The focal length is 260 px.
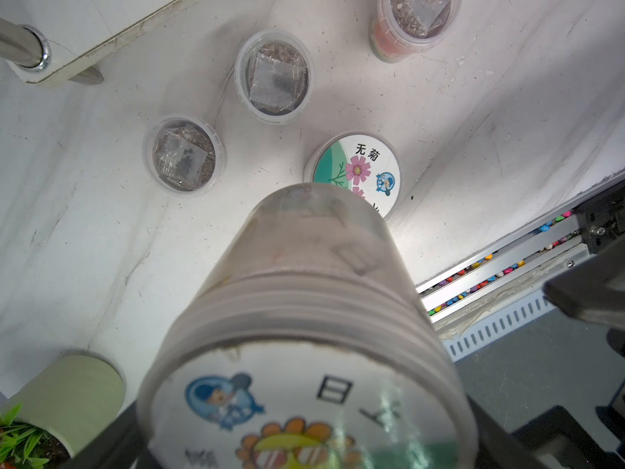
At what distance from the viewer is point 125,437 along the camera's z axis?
0.062m

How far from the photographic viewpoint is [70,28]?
0.198 meters

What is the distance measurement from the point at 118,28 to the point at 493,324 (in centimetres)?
52.4

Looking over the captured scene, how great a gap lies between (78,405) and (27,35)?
321mm

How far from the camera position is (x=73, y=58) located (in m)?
0.203

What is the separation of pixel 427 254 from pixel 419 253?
0.010 m

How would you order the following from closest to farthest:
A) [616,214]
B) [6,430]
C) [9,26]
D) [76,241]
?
[9,26], [6,430], [76,241], [616,214]

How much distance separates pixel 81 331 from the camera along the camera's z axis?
32.1 cm

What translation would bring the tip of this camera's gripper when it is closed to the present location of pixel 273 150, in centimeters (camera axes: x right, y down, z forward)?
(-4.2, -13.8, 20.1)

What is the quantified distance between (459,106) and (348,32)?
0.149m

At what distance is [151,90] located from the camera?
10.64 inches

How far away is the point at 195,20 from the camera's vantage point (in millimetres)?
261

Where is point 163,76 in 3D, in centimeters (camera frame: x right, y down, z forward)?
(-15.6, -15.5, 26.8)

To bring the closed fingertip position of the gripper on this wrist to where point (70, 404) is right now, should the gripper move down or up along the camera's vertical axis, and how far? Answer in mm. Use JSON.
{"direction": "down", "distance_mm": 116}

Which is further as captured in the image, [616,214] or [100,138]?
[616,214]

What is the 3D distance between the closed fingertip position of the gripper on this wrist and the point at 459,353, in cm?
37.9

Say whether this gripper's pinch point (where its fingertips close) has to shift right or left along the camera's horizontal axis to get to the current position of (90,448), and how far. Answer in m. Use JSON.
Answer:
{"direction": "left", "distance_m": 0.048}

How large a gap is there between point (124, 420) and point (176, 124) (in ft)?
0.724

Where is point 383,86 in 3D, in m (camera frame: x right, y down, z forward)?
(0.078, -0.155, 0.294)

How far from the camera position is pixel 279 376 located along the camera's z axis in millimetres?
51

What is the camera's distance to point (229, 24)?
10.42 inches

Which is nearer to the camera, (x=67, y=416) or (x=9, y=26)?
(x=9, y=26)

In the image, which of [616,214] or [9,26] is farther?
[616,214]

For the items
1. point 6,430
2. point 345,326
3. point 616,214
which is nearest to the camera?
point 345,326

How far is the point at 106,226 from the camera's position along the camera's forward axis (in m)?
0.296

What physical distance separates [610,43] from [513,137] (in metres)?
0.140

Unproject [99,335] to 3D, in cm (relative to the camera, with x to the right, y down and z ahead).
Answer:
(-26.8, 11.8, 32.4)
